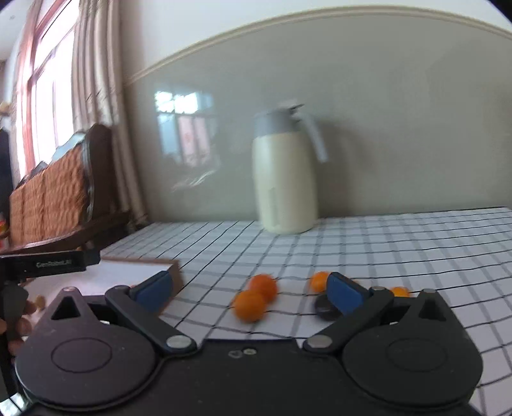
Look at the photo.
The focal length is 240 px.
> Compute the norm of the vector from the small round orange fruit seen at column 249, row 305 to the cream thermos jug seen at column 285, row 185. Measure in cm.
28.9 cm
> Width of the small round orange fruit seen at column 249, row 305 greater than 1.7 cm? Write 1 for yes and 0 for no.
1
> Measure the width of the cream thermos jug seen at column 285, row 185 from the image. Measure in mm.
130 mm
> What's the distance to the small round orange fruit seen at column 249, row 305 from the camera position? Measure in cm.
25.4 cm
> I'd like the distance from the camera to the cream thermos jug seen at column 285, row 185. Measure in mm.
482 mm
